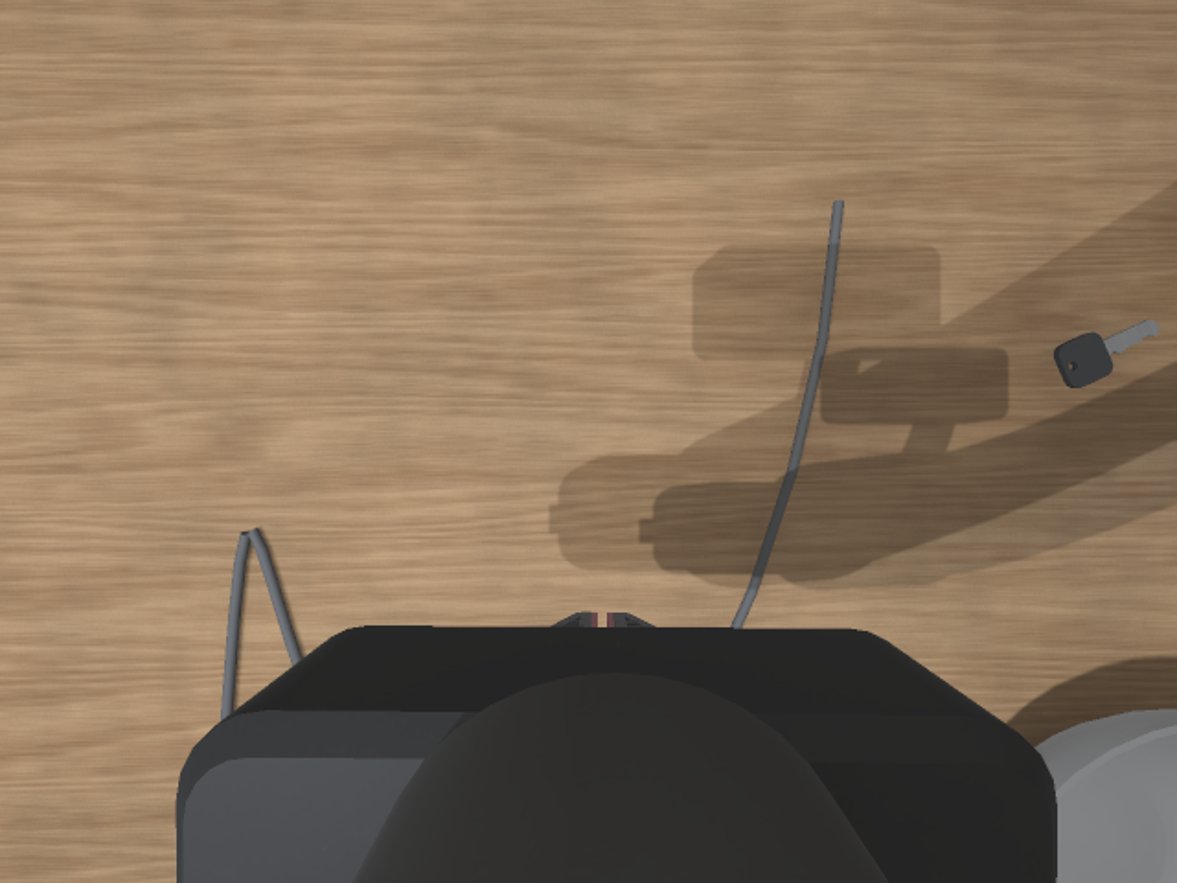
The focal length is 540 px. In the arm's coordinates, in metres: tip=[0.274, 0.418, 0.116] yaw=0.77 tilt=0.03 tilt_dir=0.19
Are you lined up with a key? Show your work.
Key: at (1097, 354)
Where the gripper would land: (593, 541)
Error right in the image ~ 0.230 m
Error up in the image ~ 0.088 m
Image right, in the arm's axes = (cos(yaw), sin(yaw)) = (cos(0.77), sin(0.77)) = (0.718, 0.696)
Image up, in the arm's axes = (-sin(yaw), cos(yaw)) = (-0.696, 0.718)
Move = error right * image right + error up * image up = 0.230 * (0.718, 0.696) + 0.088 * (-0.696, 0.718) = (0.104, 0.223) m
New position = tip + move = (0.274, 0.418) + (0.104, 0.223) = (0.378, 0.641) m
Distance to move = sqrt(0.104**2 + 0.223**2) = 0.246 m
Lined up (within 0.02 m)? 0.246 >= 0.02, so no
